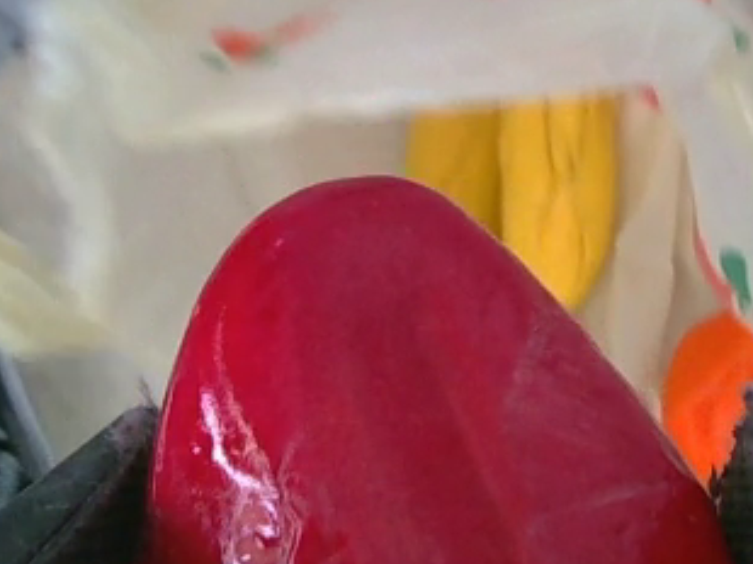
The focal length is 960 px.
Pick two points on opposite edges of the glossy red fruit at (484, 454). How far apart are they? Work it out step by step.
Physical span ~ 4.5 cm
Endpoints: (156, 454), (674, 454)
Apparent span = 674 - 156 = 518 px
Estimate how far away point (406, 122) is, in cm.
46.7
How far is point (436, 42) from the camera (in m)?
0.200
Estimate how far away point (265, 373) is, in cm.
8.0
